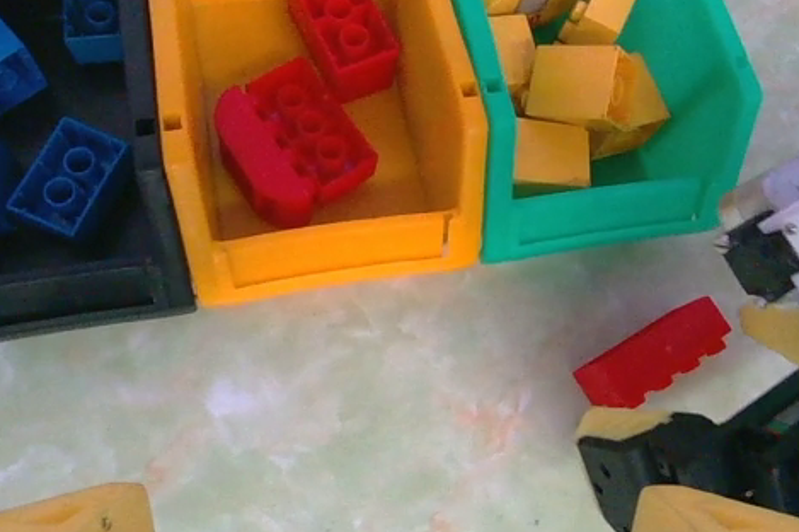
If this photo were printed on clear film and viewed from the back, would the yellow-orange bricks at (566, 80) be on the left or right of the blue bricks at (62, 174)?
Left

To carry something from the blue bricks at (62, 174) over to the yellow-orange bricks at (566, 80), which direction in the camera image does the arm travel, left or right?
Right

